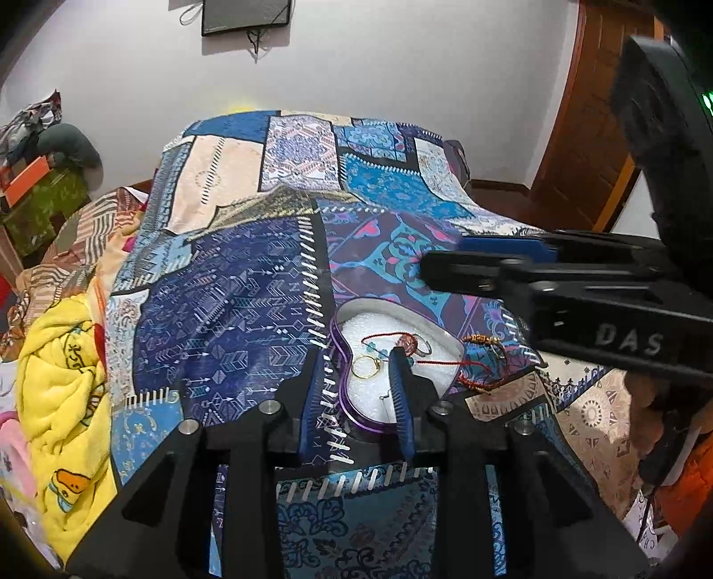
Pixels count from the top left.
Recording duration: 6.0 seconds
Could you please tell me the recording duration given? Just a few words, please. 6.0 seconds
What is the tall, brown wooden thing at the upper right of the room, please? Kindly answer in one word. Door
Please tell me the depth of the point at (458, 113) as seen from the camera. about 1.357 m
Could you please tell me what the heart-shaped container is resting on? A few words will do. On the patterned bed cover
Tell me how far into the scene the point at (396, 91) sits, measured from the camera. about 1.188 m
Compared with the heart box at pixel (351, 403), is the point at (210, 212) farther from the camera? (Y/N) Y
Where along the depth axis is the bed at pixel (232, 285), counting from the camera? about 0.219 m
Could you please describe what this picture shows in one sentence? Black grippers are held over a bed with a patchwork-patterned cover, where a heart-shaped container holds several pieces of jewelry, in a room with pale walls and a wooden door.
